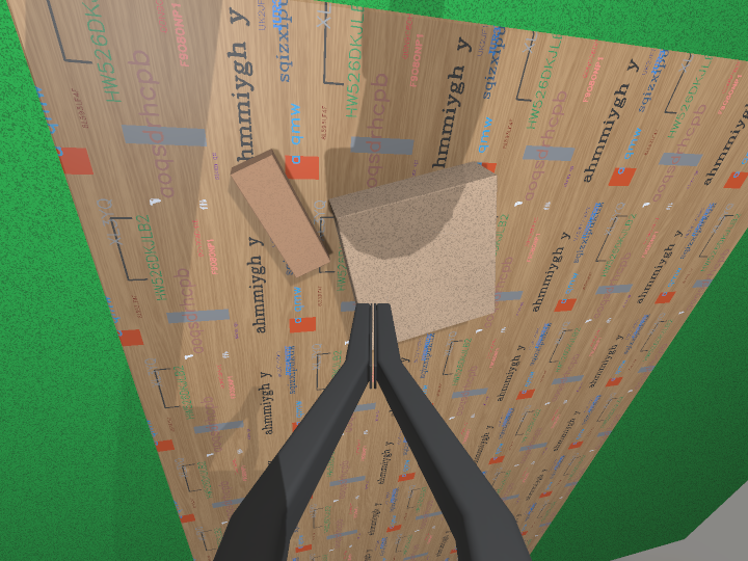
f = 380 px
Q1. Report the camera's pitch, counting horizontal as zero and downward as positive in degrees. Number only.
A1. 55

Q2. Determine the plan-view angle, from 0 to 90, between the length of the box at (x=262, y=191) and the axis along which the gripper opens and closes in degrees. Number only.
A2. 68

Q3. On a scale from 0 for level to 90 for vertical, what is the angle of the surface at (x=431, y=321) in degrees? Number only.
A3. 0

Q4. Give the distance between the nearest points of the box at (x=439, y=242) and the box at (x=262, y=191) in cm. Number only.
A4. 1.3

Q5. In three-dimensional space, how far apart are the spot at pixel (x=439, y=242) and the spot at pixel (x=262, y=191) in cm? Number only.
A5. 15.5

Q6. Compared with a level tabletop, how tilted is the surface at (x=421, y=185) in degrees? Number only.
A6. 90

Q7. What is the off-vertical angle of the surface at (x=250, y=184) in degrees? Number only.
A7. 90

